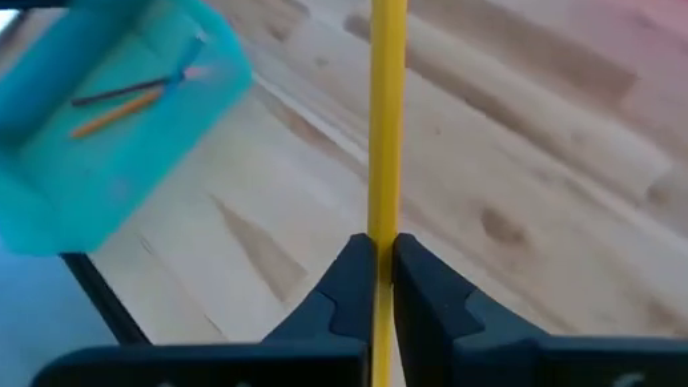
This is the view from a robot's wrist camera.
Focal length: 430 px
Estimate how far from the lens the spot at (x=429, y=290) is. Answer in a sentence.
I'd estimate 7.6cm.

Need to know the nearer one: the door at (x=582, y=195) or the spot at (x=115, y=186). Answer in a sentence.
I don't see the door anywhere in the frame.

